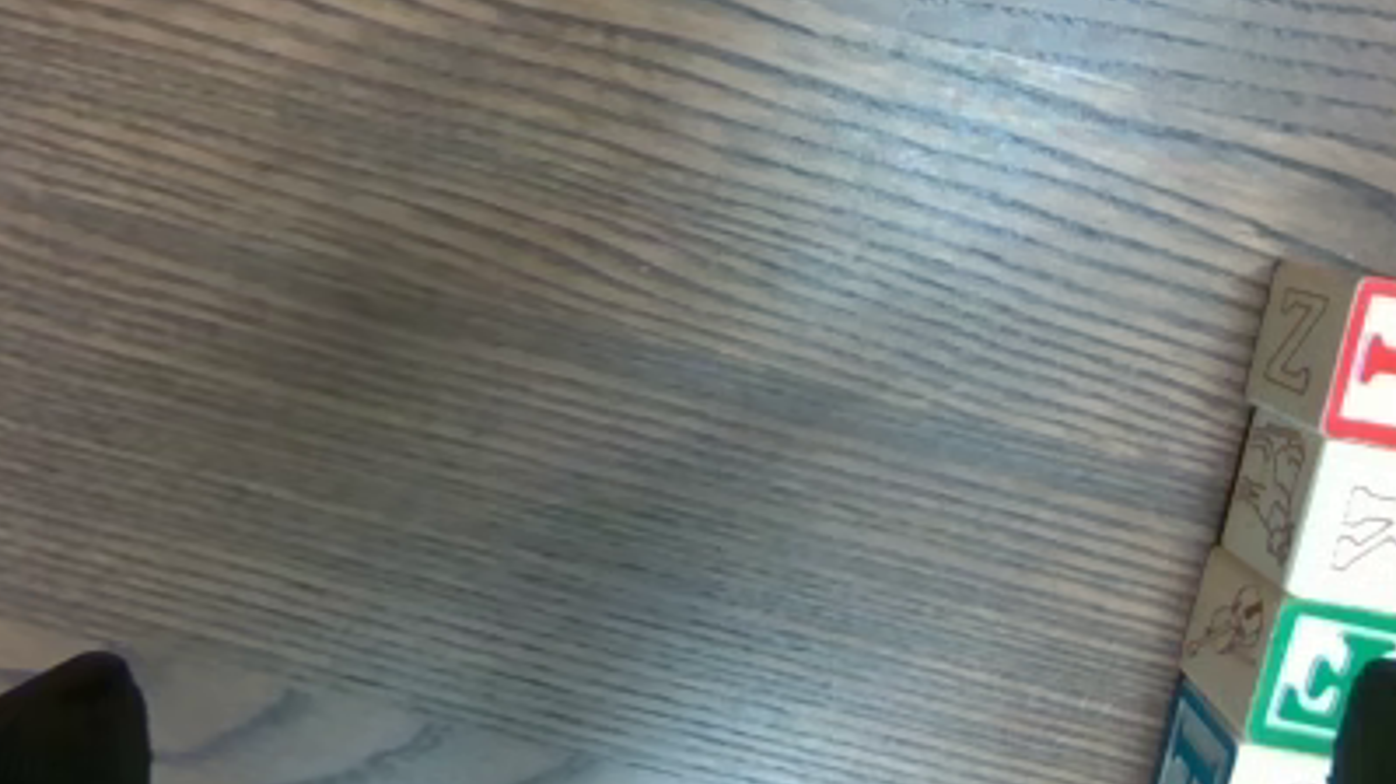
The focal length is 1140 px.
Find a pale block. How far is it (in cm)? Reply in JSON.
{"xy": [1275, 649], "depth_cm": 21.0}
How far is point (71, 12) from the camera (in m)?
0.220
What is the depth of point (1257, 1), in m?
0.223
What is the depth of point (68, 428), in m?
0.231
